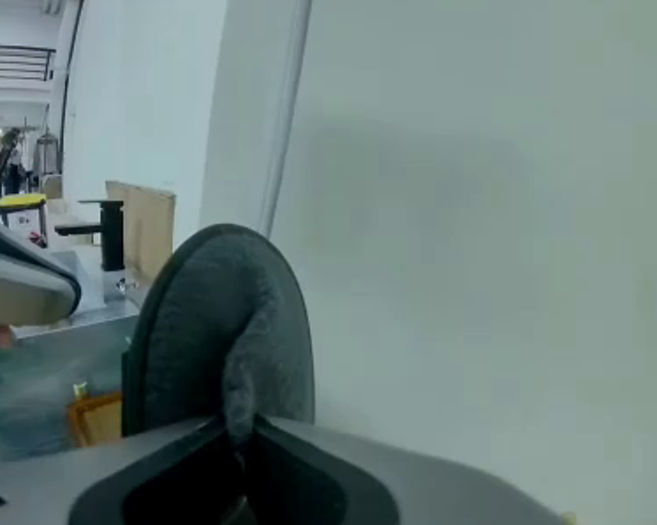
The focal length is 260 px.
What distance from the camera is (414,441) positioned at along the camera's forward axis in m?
0.460

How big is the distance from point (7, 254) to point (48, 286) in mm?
59

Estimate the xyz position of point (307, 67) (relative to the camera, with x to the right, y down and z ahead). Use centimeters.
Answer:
(-2.0, -40.1, 49.3)

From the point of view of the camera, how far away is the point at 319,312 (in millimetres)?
531

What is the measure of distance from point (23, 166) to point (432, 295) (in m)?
6.242

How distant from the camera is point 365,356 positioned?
0.496 m

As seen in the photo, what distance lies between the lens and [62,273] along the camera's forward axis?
0.102 metres

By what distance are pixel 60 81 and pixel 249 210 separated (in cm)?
656.5

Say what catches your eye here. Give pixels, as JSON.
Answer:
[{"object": "slipper", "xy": [212, 326]}]

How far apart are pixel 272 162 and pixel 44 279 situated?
0.505 m

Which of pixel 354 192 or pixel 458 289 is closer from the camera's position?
pixel 458 289

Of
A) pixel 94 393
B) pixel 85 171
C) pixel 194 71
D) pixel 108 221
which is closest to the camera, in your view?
pixel 94 393

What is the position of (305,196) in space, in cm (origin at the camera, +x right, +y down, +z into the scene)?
(-4.2, -13.1, 52.5)

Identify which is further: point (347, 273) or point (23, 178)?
point (23, 178)

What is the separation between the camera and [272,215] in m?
0.562

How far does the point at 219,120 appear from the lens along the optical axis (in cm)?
41.1

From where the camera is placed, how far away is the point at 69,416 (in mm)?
232

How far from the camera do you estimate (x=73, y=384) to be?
0.273 meters
